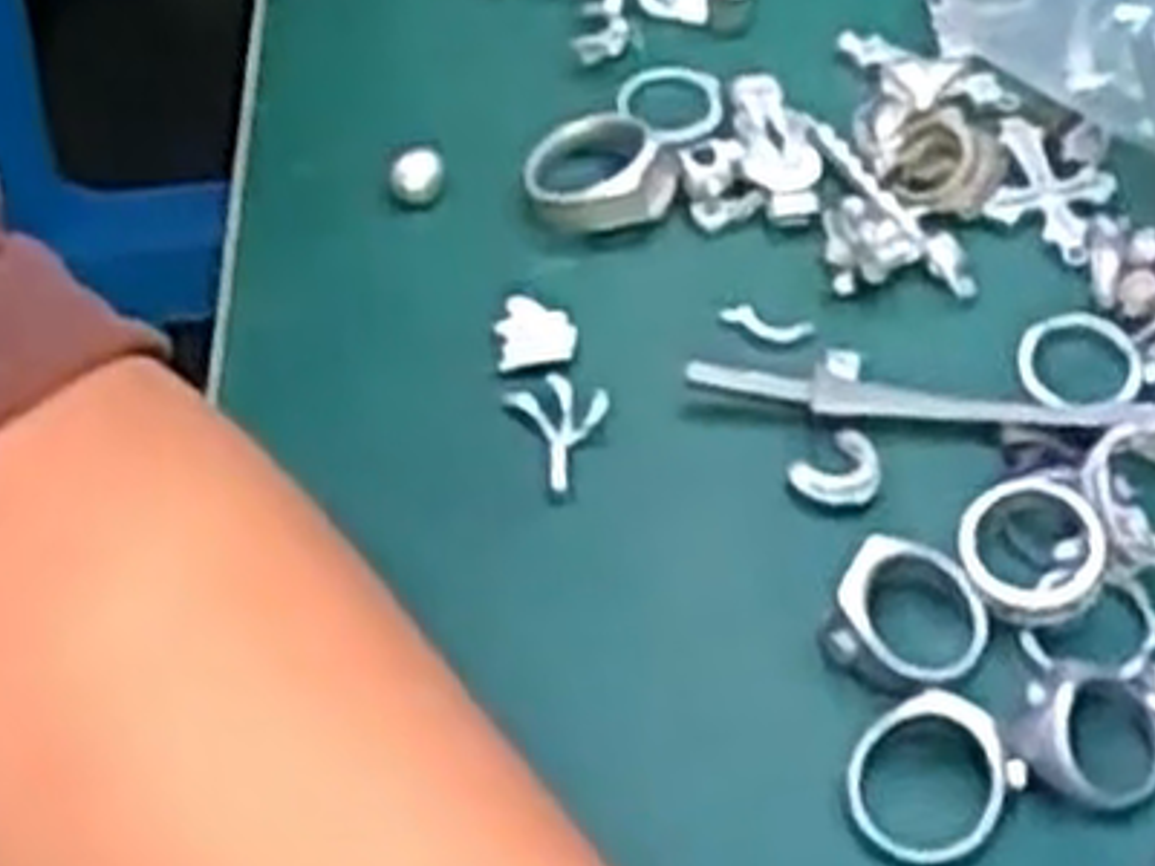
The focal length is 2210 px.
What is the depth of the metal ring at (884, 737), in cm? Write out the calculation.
Endpoints: (927, 689), (927, 865)
Real size ≈ 2.7 cm
Size in pixels = 865 - 689 = 176 px
Depth = focal length * real size / size in pixels = 2210 * 2.7 / 176 = 33.9 cm
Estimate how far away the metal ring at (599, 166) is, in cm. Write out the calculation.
Endpoints: (520, 174), (679, 174)
Real size ≈ 3.0 cm
Size in pixels = 679 - 520 = 159 px
Depth = focal length * real size / size in pixels = 2210 * 3.0 / 159 = 41.7 cm
